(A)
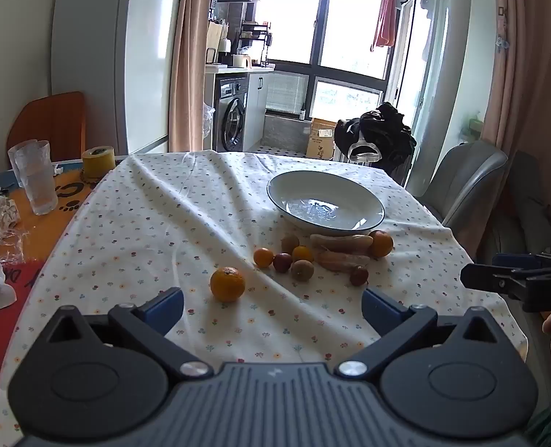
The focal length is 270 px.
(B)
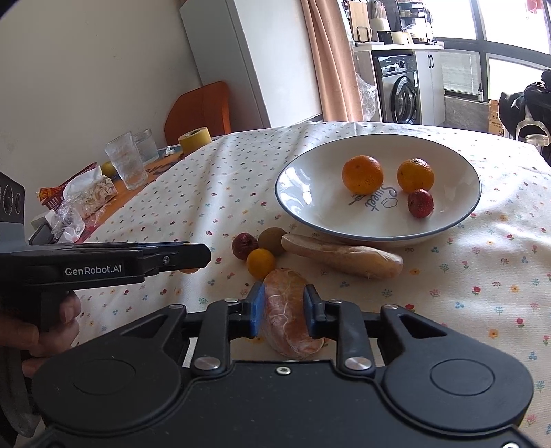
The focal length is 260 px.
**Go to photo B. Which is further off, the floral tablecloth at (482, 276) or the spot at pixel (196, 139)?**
spot at pixel (196, 139)

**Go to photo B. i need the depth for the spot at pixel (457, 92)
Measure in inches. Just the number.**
76.5

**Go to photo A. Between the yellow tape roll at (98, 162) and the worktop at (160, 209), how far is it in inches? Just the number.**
9.4

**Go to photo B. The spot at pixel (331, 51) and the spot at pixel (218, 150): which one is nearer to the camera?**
spot at pixel (218, 150)

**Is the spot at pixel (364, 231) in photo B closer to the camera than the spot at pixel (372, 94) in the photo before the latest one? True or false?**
True

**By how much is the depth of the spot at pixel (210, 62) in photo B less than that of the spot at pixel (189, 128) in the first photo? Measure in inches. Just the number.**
9.5

